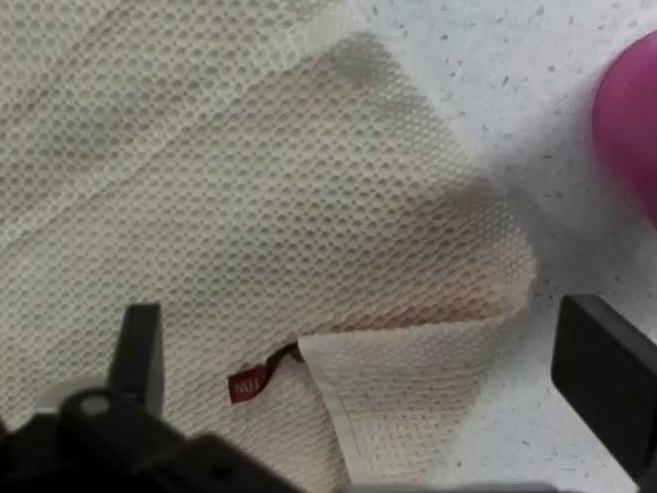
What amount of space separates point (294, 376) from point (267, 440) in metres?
0.038

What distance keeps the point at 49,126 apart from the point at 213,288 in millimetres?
90

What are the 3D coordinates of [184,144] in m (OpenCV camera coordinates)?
(-0.054, -0.038, 0.269)

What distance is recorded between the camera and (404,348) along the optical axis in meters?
0.282

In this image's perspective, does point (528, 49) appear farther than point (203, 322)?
No

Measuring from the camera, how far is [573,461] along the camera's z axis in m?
0.343

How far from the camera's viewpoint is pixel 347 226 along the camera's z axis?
285 mm

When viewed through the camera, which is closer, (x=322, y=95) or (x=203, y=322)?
(x=322, y=95)

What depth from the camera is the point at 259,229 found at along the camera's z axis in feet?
0.931

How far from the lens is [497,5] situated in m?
0.256

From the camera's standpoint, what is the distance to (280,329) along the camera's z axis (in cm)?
30.4

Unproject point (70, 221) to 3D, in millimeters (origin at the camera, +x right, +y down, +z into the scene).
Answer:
(-102, -10, 278)

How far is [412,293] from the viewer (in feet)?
0.977

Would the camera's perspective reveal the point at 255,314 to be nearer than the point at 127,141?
No

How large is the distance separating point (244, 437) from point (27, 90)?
0.578 ft

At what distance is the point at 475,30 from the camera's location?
10.20 inches

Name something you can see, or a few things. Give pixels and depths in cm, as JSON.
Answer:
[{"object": "small red tag", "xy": [250, 384], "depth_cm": 30.4}, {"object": "beige cloth", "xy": [25, 155], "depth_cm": 26.6}]

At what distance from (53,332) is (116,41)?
5.00 inches
